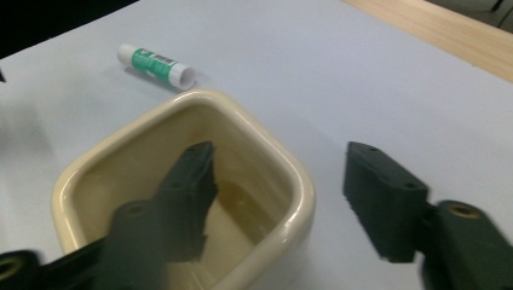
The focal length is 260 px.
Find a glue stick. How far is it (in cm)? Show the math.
Position in the image: (161, 68)
Endpoints: (151, 76), (160, 55)
Size in pixels = sqrt((160 - 151)**2 + (76 - 55)**2) = 23 px
Physical size ~ 2.4 cm
Depth = focal length * physical size / size in pixels = 260 * 2.4 / 23 = 27.1 cm
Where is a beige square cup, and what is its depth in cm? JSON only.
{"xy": [260, 214], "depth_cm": 19.0}
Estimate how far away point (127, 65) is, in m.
0.292
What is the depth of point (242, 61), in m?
0.290
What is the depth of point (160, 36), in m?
0.337
